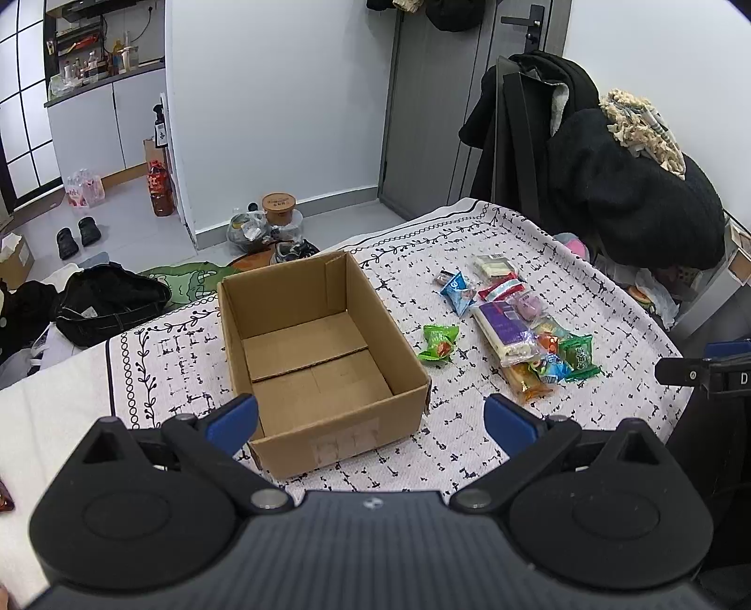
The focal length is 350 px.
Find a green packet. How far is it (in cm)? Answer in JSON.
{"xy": [441, 337], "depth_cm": 40.9}
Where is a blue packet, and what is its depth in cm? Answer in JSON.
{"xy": [455, 291], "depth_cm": 46.3}
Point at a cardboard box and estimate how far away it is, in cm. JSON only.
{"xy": [340, 386], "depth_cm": 37.9}
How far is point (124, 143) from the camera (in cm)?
163.9
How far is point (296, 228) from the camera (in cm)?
134.3
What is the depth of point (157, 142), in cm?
118.1
